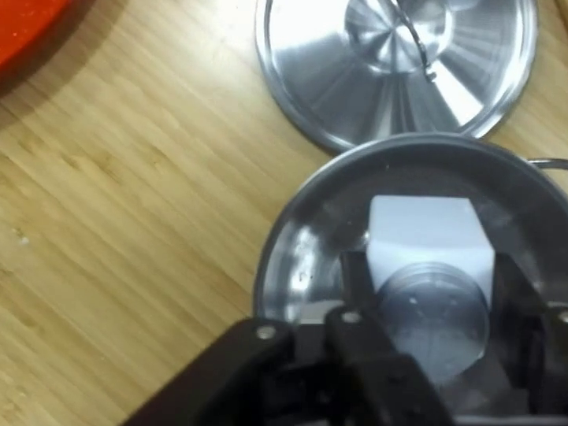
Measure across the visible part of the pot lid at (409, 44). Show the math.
True size ≈ 12.2 cm
Endpoints: (254, 44), (536, 44)
Size in pixels = 536 - 254 = 282 px
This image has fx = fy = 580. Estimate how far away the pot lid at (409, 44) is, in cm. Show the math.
Depth = focal length * true size / size in pixels = 580 * 12.2 / 282 = 25.1 cm
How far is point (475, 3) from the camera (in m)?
0.250
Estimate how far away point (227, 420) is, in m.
0.099
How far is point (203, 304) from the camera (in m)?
0.258
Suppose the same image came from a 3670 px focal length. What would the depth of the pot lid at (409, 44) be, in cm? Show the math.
Depth = focal length * true size / size in pixels = 3670 * 12.2 / 282 = 158.8 cm
